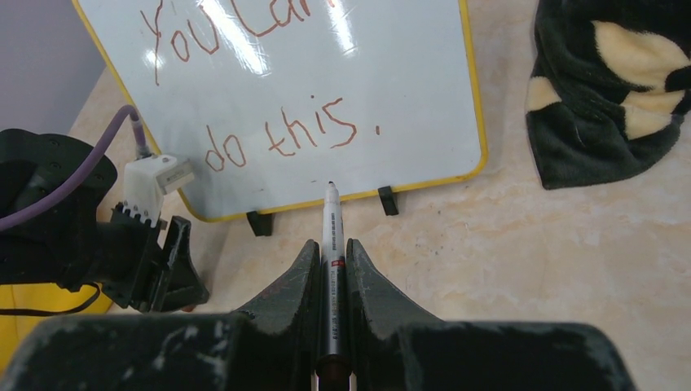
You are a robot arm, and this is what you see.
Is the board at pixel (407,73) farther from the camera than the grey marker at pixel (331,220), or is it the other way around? board
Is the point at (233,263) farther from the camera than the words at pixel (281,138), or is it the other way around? point at (233,263)
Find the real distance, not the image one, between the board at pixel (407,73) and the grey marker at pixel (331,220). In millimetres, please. 189
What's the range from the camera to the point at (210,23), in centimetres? 31.8
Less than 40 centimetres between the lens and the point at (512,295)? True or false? true
